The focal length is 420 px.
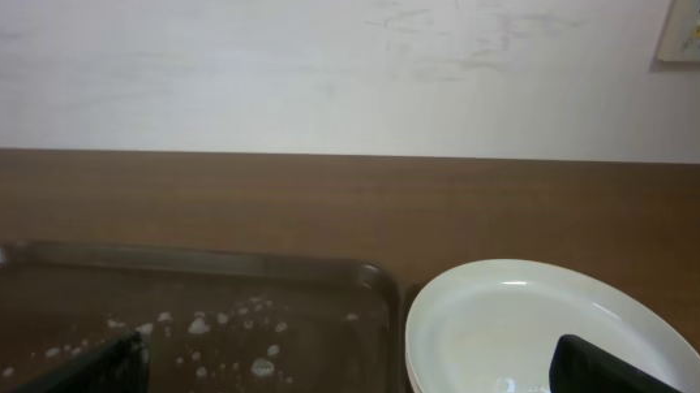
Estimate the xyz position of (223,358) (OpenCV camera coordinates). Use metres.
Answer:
(-0.091, 0.117, 0.302)

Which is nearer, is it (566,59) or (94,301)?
(94,301)

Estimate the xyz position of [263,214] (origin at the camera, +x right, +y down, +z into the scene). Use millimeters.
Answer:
(-99, 20, 487)

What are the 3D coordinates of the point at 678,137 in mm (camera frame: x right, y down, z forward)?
(451, -81, 578)

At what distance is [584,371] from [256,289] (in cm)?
31.7

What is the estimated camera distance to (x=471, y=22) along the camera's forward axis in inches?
21.29

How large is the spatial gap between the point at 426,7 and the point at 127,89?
0.439 m

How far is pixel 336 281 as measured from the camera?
1.231ft

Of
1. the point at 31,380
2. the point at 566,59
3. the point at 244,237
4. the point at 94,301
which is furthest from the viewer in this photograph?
the point at 566,59

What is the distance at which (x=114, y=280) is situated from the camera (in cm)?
38.1

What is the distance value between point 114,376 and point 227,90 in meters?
0.571

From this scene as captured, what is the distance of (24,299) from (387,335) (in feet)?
1.029

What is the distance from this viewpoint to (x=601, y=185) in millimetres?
538

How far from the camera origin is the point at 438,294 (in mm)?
324

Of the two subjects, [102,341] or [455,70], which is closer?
[102,341]

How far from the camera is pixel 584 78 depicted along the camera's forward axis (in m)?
0.558

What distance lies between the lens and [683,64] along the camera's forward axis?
0.536 meters

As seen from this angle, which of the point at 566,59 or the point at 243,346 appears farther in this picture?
the point at 566,59

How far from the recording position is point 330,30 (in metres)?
0.557

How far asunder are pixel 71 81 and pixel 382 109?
18.09 inches

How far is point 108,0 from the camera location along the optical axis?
558mm

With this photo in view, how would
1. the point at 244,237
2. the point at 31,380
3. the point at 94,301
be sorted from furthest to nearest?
1. the point at 244,237
2. the point at 94,301
3. the point at 31,380

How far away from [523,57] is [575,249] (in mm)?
270
